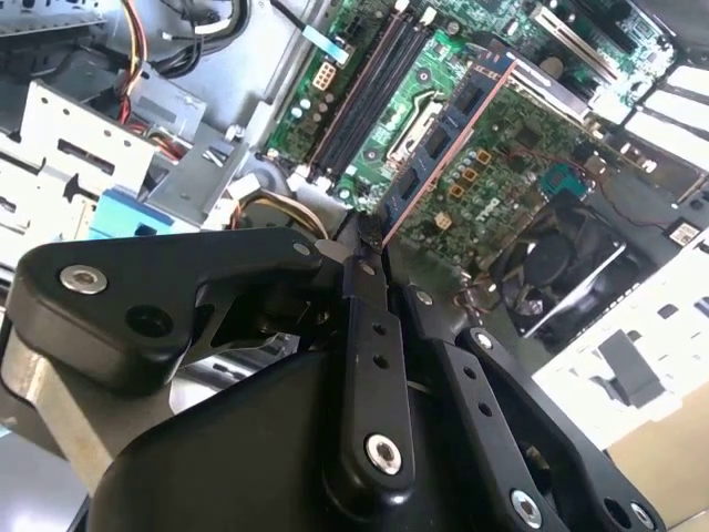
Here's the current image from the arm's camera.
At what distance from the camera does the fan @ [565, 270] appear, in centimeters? 30.5
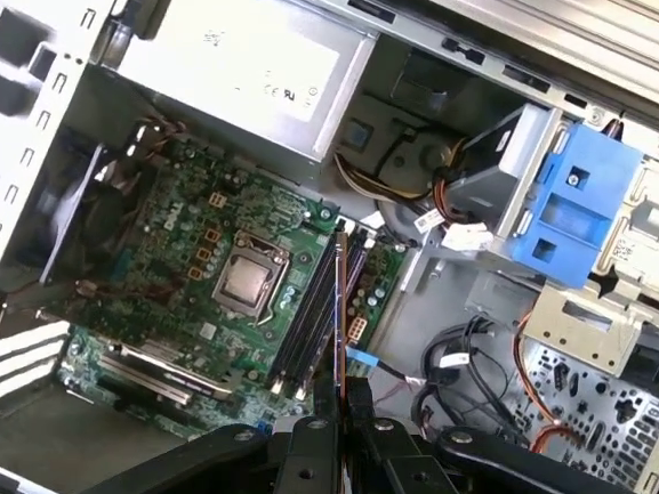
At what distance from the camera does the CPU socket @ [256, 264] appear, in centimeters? 39.6
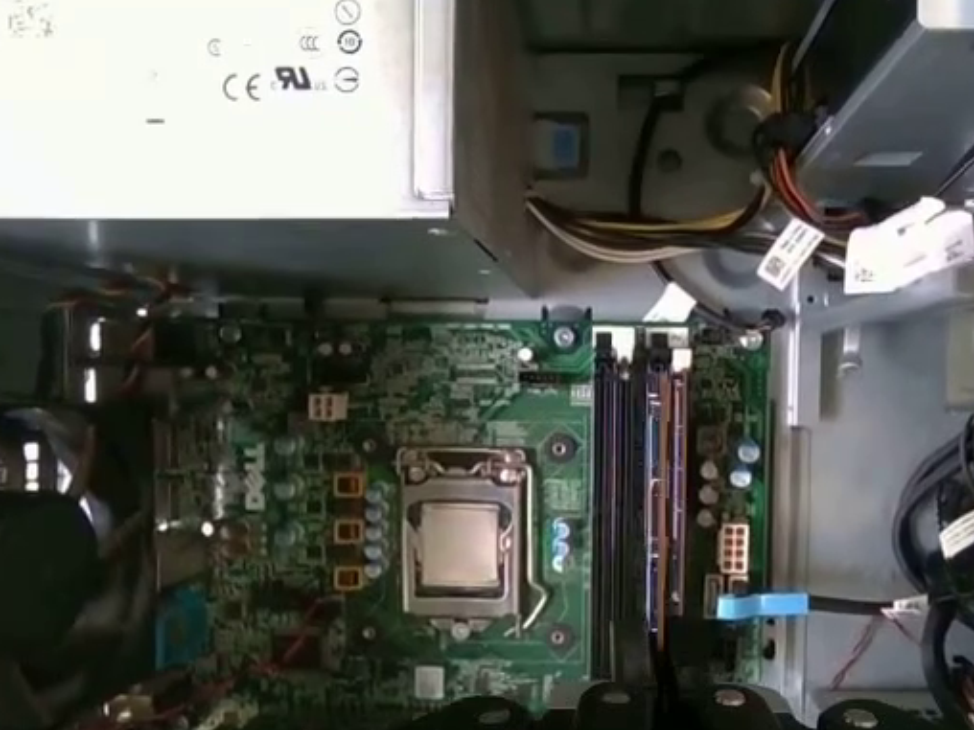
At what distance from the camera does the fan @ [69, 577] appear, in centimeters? 21.4
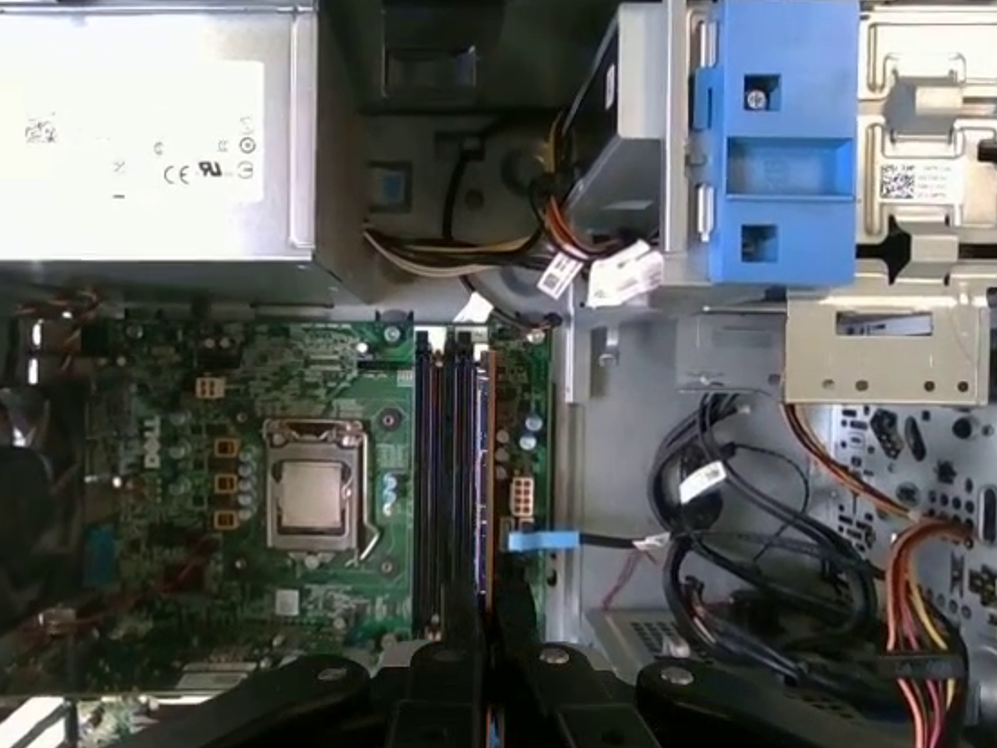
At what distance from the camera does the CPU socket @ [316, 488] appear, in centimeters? 35.8
